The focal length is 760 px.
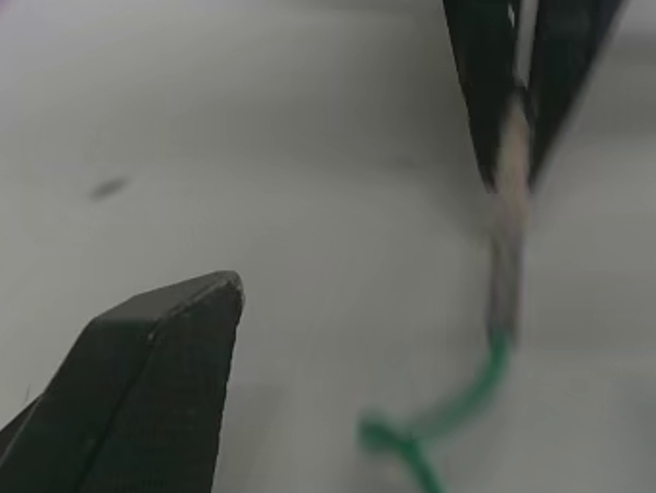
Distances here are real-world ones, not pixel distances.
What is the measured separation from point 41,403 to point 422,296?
7.3 cm

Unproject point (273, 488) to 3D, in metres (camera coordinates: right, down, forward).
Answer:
(-0.008, 0.036, 0.116)

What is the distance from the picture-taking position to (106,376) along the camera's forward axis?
0.232 ft

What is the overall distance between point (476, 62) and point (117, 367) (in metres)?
0.074

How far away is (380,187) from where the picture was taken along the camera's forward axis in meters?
0.143

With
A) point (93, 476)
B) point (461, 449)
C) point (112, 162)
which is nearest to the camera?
point (93, 476)

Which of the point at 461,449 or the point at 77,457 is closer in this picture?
the point at 77,457

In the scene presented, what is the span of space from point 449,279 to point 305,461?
0.125ft

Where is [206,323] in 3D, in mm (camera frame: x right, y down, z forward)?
(-14, 9, 91)

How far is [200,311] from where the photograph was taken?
0.090 meters

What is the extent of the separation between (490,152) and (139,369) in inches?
2.79

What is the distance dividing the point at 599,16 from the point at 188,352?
3.13 inches

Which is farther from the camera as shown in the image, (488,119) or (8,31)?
(8,31)

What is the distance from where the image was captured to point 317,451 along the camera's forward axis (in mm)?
118

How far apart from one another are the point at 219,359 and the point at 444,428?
0.131 feet

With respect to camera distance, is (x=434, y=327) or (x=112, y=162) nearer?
(x=434, y=327)

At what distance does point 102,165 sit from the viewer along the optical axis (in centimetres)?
16.3

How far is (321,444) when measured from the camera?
119 millimetres

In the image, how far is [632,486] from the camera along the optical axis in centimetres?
10.6

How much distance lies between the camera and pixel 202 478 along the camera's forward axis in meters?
0.087

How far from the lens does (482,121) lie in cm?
11.9

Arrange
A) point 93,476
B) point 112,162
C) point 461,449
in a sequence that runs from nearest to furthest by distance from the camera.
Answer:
1. point 93,476
2. point 461,449
3. point 112,162

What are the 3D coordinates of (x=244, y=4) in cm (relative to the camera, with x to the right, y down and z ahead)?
(-2.0, -5.9, 18.6)
